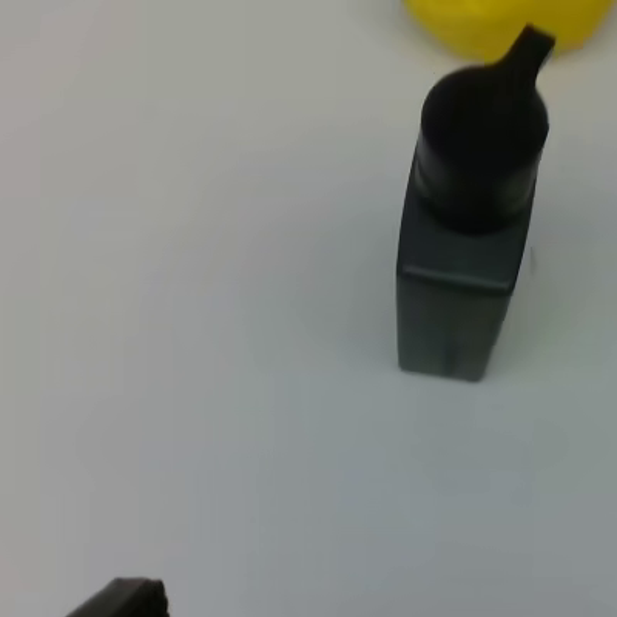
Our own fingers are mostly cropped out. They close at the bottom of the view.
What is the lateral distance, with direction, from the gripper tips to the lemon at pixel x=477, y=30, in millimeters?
12 millimeters to the right
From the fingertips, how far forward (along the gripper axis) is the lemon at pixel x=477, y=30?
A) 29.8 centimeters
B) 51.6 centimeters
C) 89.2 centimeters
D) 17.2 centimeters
A
